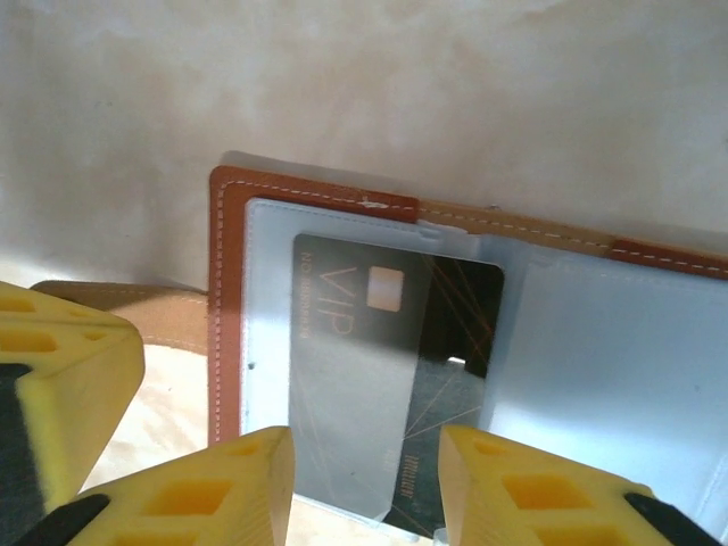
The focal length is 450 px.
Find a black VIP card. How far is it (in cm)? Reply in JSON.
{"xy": [393, 324], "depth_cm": 11.9}
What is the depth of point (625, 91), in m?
0.094
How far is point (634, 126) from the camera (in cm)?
9.6
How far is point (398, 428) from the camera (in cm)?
12.8
